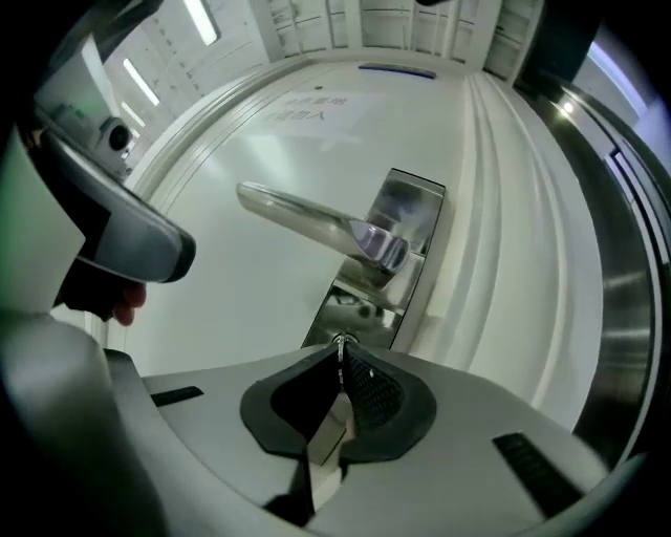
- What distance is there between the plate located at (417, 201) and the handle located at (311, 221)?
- About 127 millimetres.
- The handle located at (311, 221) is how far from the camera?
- About 92 millimetres.
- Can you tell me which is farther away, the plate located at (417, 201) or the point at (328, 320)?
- The plate located at (417, 201).
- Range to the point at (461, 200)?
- About 137 millimetres.
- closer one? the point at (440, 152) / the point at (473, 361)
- The point at (473, 361).
